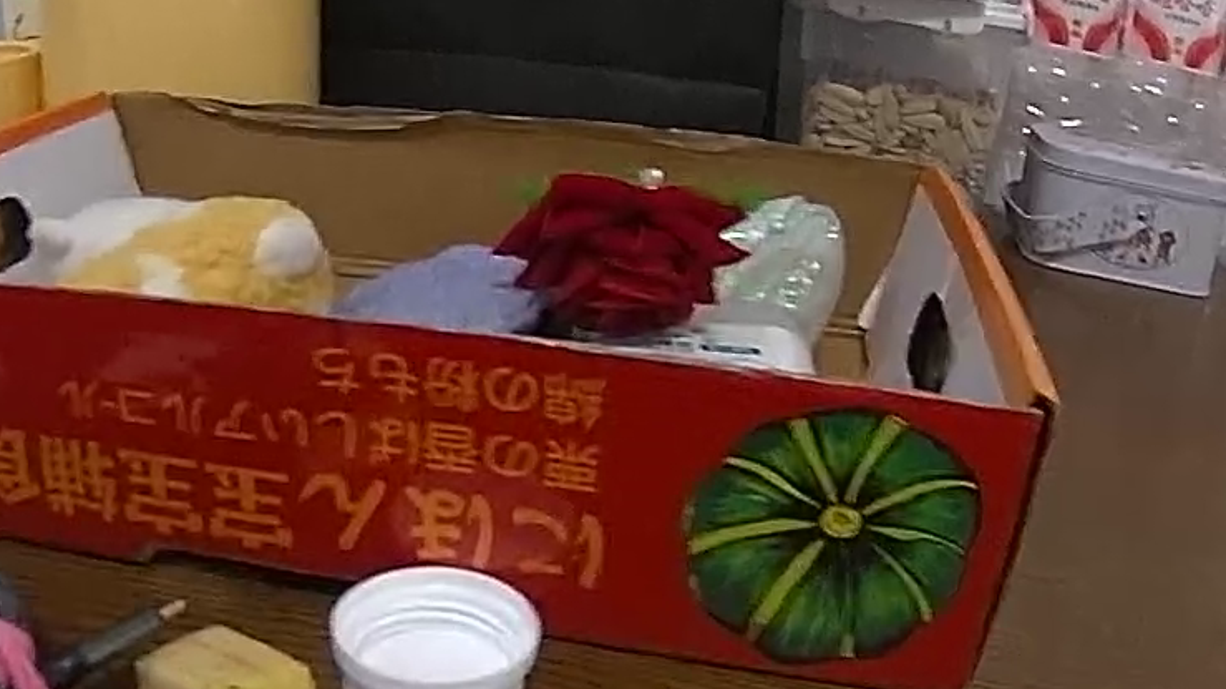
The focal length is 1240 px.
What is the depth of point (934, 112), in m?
0.550
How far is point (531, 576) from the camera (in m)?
0.259
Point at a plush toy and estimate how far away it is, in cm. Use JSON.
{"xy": [199, 248], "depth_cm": 33.4}
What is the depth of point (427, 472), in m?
0.252
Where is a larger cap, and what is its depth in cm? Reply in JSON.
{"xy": [435, 649], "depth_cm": 23.6}
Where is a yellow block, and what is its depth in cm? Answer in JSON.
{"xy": [224, 683], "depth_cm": 22.3}
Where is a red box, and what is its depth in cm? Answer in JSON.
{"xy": [382, 497], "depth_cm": 25.7}
